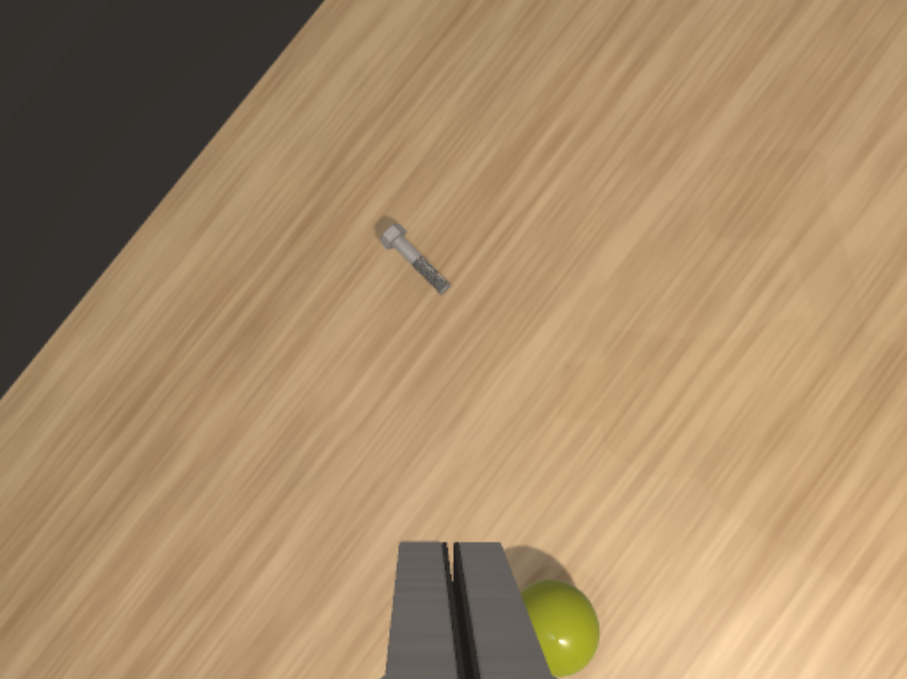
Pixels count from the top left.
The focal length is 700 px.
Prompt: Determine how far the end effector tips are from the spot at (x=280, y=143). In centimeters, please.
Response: approximately 33.2 centimeters

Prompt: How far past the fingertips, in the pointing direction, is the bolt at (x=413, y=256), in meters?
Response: approximately 0.268 meters

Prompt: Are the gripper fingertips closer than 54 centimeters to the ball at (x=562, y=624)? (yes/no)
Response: yes

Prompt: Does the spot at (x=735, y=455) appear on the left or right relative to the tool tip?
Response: right

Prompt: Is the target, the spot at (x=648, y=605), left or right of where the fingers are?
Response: right

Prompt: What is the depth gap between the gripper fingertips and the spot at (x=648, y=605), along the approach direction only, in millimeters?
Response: approximately 187 millimeters

